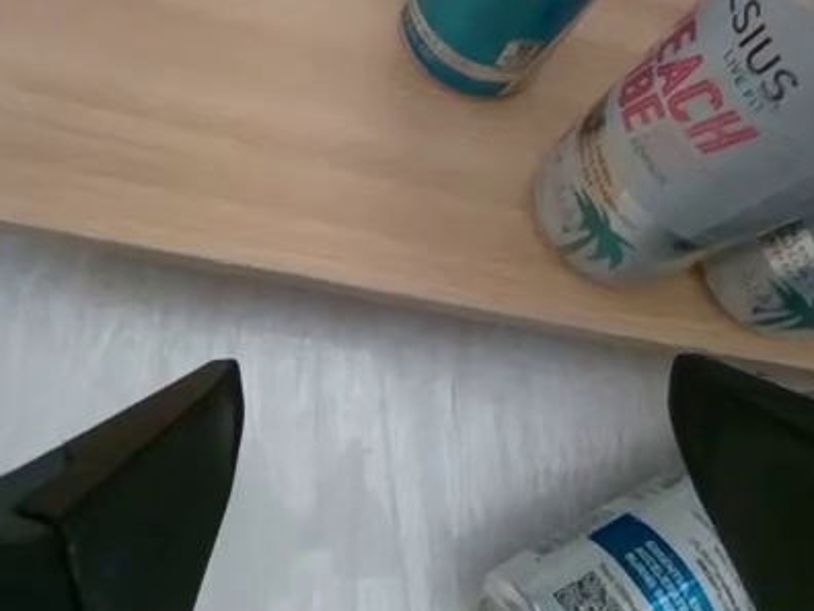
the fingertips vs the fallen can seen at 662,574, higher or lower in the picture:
higher
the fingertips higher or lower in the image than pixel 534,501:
higher
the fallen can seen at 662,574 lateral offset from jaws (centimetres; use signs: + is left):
-6.8
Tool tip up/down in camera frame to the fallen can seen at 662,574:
down
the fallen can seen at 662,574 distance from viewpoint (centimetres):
19.0
